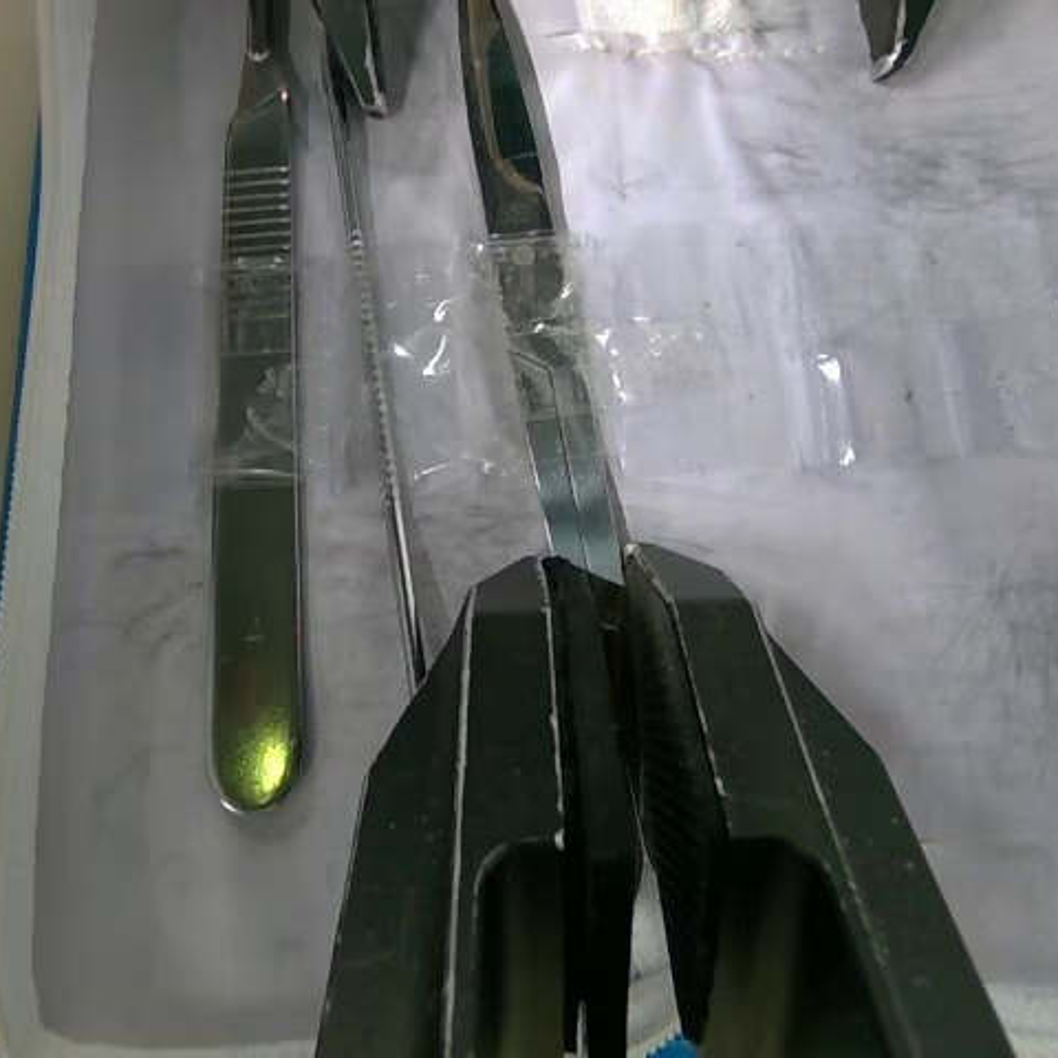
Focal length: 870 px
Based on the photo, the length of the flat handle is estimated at 10cm.
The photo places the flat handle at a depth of 10cm.
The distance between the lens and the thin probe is 11cm.
